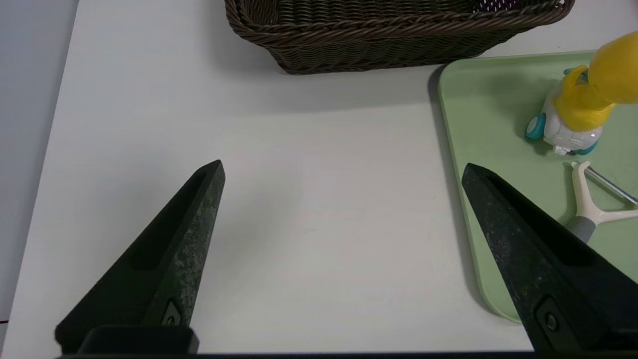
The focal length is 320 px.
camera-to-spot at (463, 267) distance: 29.3 cm
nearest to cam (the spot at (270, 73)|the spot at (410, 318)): The spot at (410, 318)
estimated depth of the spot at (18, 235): 31.4 cm
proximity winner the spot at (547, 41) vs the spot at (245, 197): The spot at (245, 197)
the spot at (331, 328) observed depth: 28.0 cm
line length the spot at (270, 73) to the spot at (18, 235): 30.4 cm
